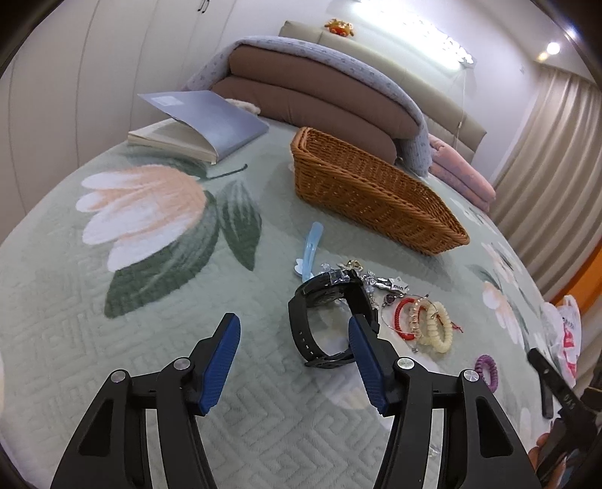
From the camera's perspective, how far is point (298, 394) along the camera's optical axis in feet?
0.421

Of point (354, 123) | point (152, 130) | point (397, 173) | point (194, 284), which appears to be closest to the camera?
point (194, 284)

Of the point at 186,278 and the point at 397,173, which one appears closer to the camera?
the point at 186,278

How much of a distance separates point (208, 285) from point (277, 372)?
3.10 inches

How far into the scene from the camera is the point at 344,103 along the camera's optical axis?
1.845ft

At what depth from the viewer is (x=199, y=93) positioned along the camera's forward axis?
14.33 inches

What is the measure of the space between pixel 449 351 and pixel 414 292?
81mm

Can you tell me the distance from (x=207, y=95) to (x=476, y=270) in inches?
26.64

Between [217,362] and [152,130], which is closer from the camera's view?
[217,362]

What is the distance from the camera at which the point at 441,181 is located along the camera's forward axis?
109.7 cm

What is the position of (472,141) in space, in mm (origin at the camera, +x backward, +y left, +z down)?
(-1412, -1539, -1019)

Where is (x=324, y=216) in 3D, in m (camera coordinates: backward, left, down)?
(-0.285, -0.035, -0.052)

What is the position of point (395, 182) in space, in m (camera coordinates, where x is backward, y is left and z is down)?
(-0.398, -0.188, -0.143)

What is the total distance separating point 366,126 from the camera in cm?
60.9

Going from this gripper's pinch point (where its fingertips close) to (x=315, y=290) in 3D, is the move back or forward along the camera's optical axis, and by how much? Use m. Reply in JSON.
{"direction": "forward", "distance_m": 0.019}

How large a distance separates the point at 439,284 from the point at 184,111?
0.454 m

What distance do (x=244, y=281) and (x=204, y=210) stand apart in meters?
0.091

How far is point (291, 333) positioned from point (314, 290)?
3.2 cm

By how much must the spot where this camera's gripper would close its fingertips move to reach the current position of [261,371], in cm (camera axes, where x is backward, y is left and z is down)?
(-0.1, 2.1, 3.6)

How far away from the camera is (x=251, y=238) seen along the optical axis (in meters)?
0.211

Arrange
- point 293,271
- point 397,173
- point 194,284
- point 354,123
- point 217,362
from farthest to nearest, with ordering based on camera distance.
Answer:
point 354,123, point 397,173, point 293,271, point 194,284, point 217,362

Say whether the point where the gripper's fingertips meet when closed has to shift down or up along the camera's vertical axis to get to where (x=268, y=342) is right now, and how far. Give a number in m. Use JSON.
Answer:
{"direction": "down", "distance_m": 0.022}

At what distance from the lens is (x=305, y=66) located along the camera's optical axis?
488 mm

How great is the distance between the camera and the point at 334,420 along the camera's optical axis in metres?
0.121

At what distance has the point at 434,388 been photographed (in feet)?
0.199

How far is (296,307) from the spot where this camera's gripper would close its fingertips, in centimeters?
1.6

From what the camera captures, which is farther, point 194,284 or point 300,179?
point 300,179
